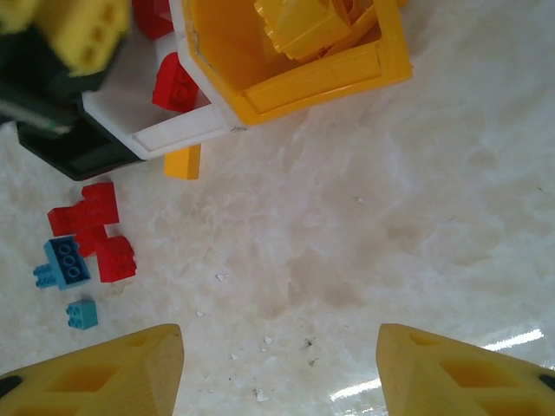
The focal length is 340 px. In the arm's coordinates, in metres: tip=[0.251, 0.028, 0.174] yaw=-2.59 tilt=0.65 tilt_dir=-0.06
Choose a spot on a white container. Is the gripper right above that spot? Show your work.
White container: pixel (154, 132)
Going straight down, the gripper lands at: (406, 242)
Gap right in the image ~ -0.197 m
Gap up in the image ~ 0.085 m
Image right, in the arm's axes = (cos(yaw), sin(yaw)) = (cos(-2.59), sin(-2.59)) = (-0.852, -0.524)
Image up, in the arm's axes = (-sin(yaw), cos(yaw)) = (0.524, -0.852)
Move = gap right * image right + gap up * image up = -0.197 * (-0.852, -0.524) + 0.085 * (0.524, -0.852) = (0.212, 0.031) m
Goal = tip + move = (0.251, 0.028) + (0.212, 0.031) = (0.463, 0.059) m
Length of the move = sqrt(0.212**2 + 0.031**2) = 0.214 m
Lined up (within 0.02 m)? 0.214 >= 0.02, so no
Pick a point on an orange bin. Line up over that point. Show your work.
Orange bin: pixel (264, 86)
Going straight down, the gripper lands at: (406, 242)
Gap right in the image ~ -0.084 m
Gap up in the image ~ 0.107 m
Image right, in the arm's axes = (cos(yaw), sin(yaw)) = (cos(-2.59), sin(-2.59)) = (-0.852, -0.524)
Image up, in the arm's axes = (-sin(yaw), cos(yaw)) = (0.524, -0.852)
Move = gap right * image right + gap up * image up = -0.084 * (-0.852, -0.524) + 0.107 * (0.524, -0.852) = (0.128, -0.047) m
Goal = tip + move = (0.251, 0.028) + (0.128, -0.047) = (0.379, -0.019) m
Length of the move = sqrt(0.128**2 + (-0.047)**2) = 0.136 m
Lined up to begin with (within 0.02 m)? 0.136 >= 0.02, so no
